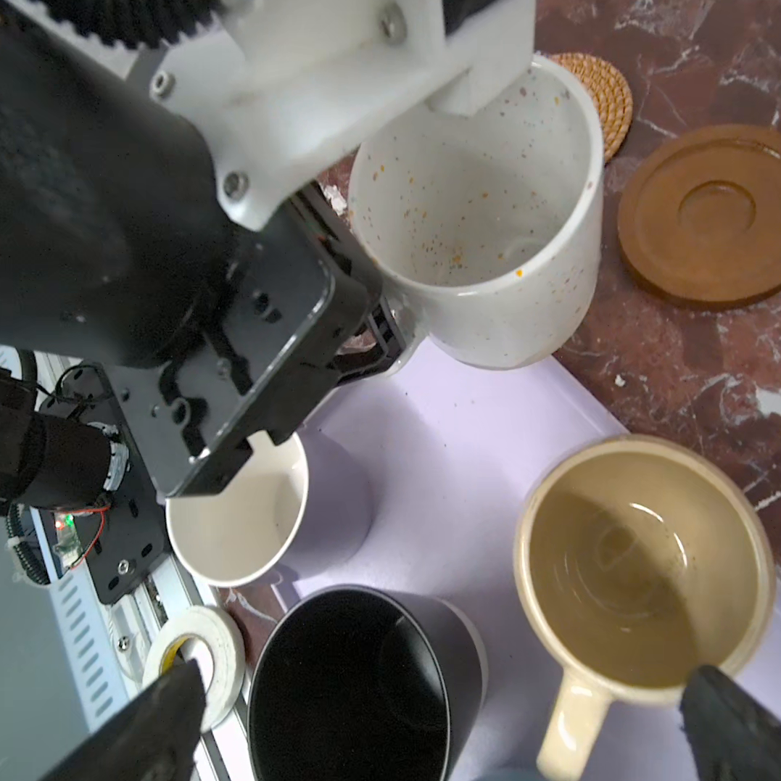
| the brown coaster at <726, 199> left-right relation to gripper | Right |
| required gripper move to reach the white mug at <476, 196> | 17 millimeters right; 67 millimeters up; 191 millimeters forward |
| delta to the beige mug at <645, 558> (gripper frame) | 105 millimeters right; 89 millimeters down; 130 millimeters forward |
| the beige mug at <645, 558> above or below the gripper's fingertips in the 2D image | Above |
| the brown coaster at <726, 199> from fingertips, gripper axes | 169 millimeters right; 62 millimeters up; 249 millimeters forward |
